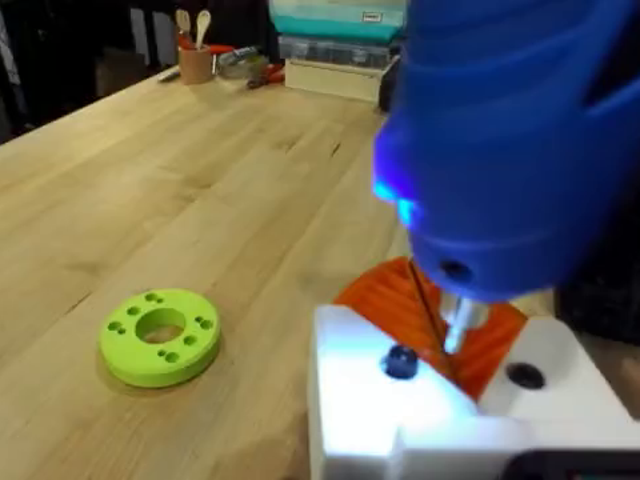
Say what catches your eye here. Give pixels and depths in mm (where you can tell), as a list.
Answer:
- white holder [455,407]: 84 mm
- small dark screw [400,362]: 92 mm
- bright green ring [160,335]

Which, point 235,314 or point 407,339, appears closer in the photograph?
point 407,339

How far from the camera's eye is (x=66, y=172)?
56.1cm

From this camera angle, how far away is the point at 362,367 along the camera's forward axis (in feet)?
0.304

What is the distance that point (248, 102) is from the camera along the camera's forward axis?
0.781 m

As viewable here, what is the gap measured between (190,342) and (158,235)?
165mm

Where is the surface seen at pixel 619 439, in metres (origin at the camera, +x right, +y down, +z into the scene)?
(0.042, 0.028, 0.071)

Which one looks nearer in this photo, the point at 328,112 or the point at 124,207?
the point at 124,207

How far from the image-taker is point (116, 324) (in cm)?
35.2

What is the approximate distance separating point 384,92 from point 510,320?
27.15 inches

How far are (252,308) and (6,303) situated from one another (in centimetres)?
20.4

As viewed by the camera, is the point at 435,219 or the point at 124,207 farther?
the point at 124,207

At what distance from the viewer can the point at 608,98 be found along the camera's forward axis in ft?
0.242

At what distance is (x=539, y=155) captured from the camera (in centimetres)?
7.8

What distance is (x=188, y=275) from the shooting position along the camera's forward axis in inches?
16.92

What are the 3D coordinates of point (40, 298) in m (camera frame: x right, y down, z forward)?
(-0.235, 0.049, 0.395)

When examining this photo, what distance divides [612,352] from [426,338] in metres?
0.362

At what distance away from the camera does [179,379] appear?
333 millimetres
